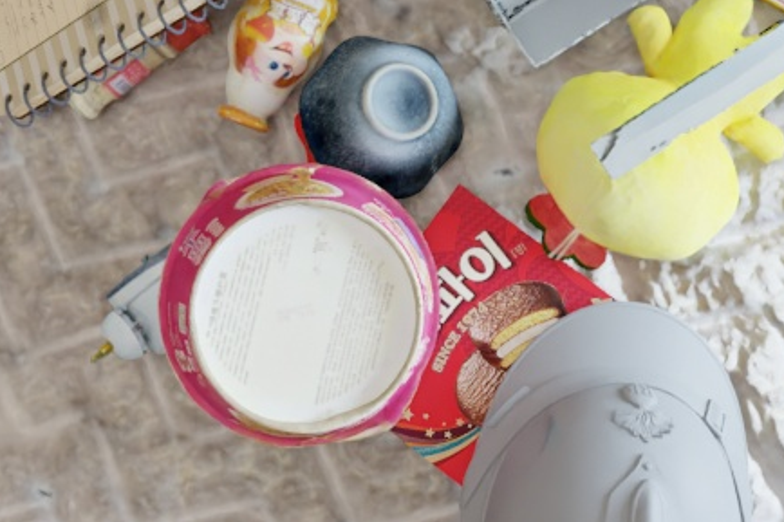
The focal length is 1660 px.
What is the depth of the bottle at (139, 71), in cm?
111.6
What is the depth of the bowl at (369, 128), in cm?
106.1
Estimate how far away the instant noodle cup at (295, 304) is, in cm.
100.3
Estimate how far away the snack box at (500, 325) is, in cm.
106.5
